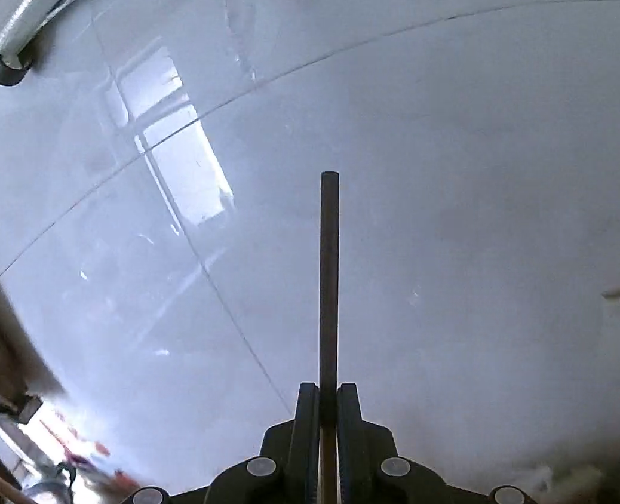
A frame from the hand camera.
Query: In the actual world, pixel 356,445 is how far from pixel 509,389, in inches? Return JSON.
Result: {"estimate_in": 8.8}
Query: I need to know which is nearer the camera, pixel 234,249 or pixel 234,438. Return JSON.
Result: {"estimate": "pixel 234,249"}
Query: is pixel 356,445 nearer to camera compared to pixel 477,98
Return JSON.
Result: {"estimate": true}
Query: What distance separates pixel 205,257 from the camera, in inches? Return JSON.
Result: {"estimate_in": 10.4}
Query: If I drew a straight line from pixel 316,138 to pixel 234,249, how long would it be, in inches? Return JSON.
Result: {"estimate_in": 3.8}
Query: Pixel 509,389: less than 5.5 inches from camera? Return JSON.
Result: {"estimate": false}
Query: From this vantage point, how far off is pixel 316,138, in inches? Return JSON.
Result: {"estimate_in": 8.3}
